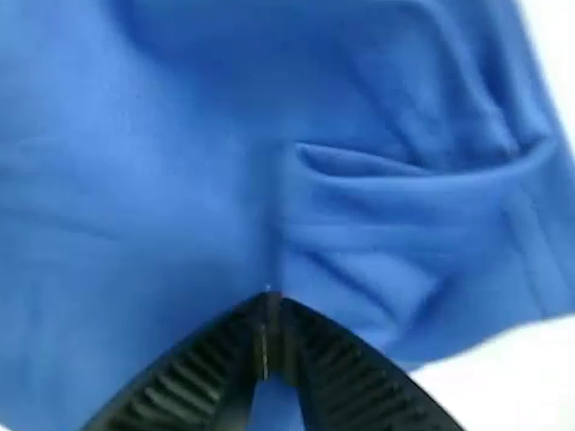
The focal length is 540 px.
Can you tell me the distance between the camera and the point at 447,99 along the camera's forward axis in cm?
11.6

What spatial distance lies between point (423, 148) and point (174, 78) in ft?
0.182

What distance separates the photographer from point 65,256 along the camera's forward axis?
0.127 m

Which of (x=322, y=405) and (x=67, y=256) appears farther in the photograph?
(x=67, y=256)

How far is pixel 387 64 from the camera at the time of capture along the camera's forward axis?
11.3cm

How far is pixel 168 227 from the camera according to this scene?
0.125 meters

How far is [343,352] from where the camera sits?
0.349ft

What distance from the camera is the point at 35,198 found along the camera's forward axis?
4.82 inches

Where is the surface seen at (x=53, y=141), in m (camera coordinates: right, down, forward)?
(-0.049, -0.016, 0.117)

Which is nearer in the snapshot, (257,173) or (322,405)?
(322,405)

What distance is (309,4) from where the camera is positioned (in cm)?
10.8

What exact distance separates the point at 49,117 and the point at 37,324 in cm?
5.1

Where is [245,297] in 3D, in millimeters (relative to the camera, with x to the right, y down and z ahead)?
(-10, 20, 131)

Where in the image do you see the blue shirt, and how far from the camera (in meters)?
(165,125), 0.118 meters

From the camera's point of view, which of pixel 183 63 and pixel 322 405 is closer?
pixel 322 405

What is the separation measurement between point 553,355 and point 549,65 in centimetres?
8.7

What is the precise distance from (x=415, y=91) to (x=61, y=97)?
74 millimetres

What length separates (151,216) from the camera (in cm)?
12.4
